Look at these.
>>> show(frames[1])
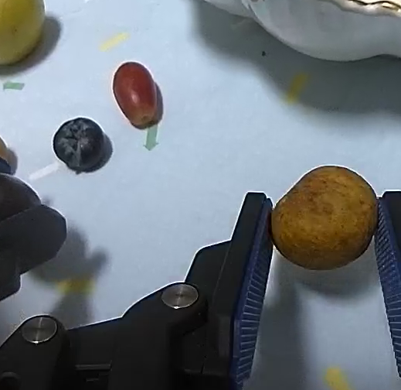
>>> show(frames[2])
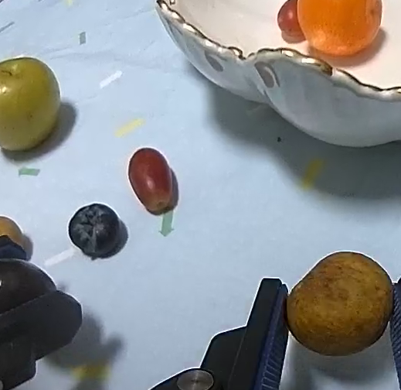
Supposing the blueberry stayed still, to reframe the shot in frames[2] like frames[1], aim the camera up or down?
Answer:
down
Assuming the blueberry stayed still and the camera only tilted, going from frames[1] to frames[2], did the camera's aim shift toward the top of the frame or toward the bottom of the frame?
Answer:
toward the top of the frame
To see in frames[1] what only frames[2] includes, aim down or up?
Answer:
up
